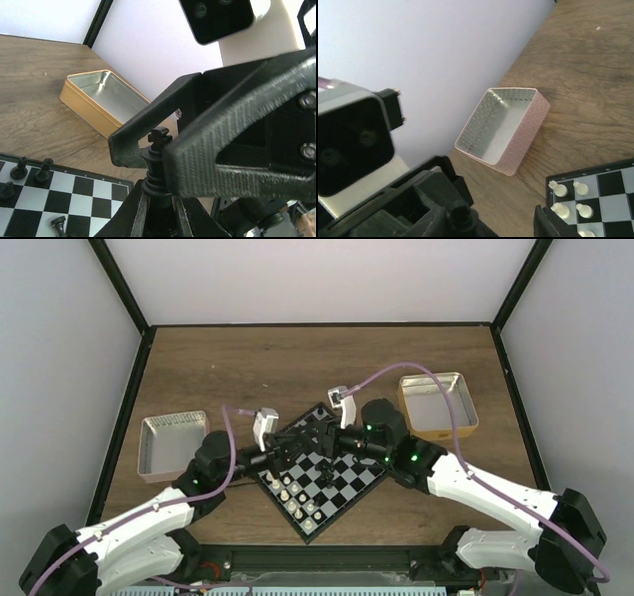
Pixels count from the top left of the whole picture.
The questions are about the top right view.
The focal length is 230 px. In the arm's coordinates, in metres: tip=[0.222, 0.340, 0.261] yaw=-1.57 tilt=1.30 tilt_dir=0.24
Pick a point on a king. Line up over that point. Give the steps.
King: pixel (560, 190)
Spot straight below the gripper: (490, 220)
Offset right in the picture ≈ -0.054 m (measured in the arm's xy plane; from this camera angle, the point appears right of the landing spot)
Offset up in the picture ≈ 0.135 m
Picture right, in the arm's axes = (cos(yaw), sin(yaw)) = (cos(-1.57), sin(-1.57)) = (0.001, -1.000)
Picture up, in the arm's axes = (-sin(yaw), cos(yaw)) = (1.000, 0.001)
Move = offset right × picture right + offset up × picture up = -0.054 × (0.001, -1.000) + 0.135 × (1.000, 0.001) = (0.135, 0.054) m
New position = tip + move = (0.222, 0.340) + (0.135, 0.054) = (0.357, 0.394) m
Distance to move = √(0.135² + 0.054²) = 0.145 m
Already lined up (within 0.02 m)? 0.145 ≥ 0.02, so no
